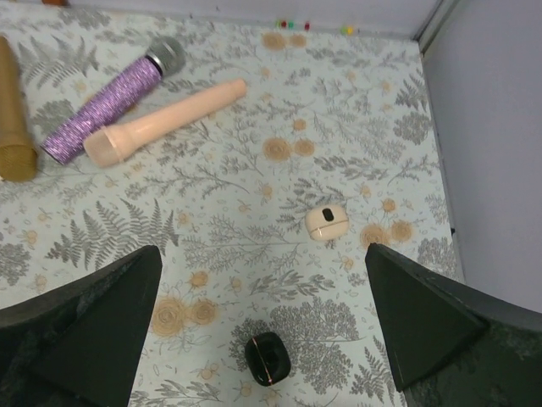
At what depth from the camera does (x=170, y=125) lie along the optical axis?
48.7cm

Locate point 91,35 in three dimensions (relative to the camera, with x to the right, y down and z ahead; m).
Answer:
(-0.278, -0.260, 0.561)

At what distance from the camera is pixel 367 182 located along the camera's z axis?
0.521 m

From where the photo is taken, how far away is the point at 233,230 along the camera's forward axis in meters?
0.470

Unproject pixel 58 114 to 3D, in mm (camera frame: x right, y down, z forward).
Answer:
(-297, -124, 504)

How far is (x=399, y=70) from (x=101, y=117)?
18.32 inches

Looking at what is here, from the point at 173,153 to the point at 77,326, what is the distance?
0.439m

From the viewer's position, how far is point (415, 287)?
0.102 metres

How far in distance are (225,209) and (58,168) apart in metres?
0.227

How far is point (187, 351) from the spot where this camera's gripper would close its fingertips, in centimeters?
31.3

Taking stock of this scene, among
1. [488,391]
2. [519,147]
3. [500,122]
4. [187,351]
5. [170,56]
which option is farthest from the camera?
[170,56]

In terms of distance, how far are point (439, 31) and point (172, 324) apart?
615mm

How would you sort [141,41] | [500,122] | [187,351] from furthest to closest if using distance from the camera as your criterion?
[141,41]
[500,122]
[187,351]

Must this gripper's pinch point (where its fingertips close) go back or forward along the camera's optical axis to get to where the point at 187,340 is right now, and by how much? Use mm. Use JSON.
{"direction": "forward", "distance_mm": 266}

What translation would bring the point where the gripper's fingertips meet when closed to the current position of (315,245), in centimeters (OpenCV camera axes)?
(6.1, 3.5, 32.8)

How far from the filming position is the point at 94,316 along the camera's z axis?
0.091 metres

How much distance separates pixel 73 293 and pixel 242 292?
362 mm

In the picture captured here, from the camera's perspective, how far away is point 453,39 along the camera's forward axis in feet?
1.913

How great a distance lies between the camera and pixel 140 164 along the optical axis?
48.9 centimetres

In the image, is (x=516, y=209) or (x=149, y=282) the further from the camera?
(x=516, y=209)

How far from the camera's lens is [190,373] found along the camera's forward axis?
0.402 metres

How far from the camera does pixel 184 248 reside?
454 millimetres

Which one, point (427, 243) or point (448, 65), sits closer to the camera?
point (427, 243)

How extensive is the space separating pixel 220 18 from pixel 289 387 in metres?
0.565

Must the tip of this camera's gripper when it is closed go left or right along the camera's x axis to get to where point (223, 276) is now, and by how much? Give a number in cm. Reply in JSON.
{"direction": "left", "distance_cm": 5.6}

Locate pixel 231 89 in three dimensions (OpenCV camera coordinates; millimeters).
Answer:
(-56, -162, 522)

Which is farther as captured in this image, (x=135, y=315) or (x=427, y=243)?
(x=427, y=243)
